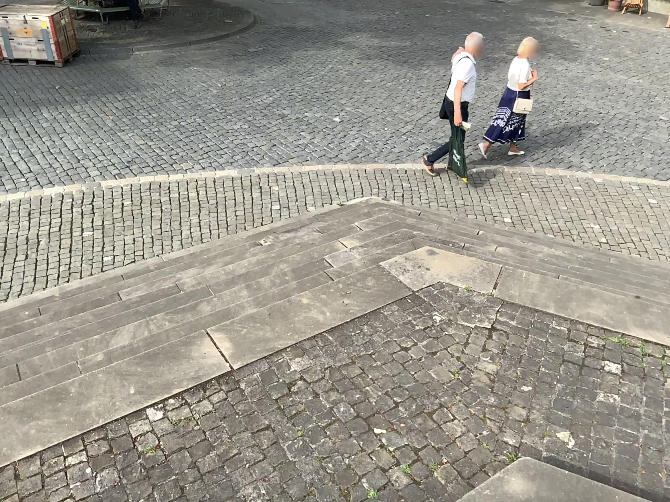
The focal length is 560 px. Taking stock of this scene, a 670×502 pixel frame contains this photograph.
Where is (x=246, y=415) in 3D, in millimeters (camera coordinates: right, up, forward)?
(-378, -746, 2551)

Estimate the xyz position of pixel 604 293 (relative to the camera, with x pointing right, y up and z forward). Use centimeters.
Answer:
(166, -25, 340)

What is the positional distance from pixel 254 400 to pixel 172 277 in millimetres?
2345

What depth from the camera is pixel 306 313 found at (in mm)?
3148

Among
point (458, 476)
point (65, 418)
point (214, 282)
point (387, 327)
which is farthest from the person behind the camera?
point (214, 282)

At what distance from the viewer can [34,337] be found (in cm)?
368

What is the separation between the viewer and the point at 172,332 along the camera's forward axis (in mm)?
3248

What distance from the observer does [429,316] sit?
315 centimetres

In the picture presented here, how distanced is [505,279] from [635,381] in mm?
945

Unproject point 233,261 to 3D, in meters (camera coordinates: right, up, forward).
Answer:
(-0.81, -0.08, 4.74)

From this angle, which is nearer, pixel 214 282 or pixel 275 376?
pixel 275 376

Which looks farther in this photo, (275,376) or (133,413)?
(275,376)

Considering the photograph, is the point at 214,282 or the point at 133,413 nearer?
the point at 133,413

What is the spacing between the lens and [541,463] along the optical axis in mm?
2305

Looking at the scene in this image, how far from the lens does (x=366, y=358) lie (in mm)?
2861

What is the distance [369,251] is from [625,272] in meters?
1.89

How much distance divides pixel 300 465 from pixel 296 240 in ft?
9.32

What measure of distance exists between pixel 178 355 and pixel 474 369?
1501 mm

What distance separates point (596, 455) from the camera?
2363mm

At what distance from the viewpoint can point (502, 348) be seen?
2.93 m

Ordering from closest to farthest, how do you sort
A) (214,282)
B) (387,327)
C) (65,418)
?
(65,418), (387,327), (214,282)

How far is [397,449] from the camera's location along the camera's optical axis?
240cm

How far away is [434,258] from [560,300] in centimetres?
83
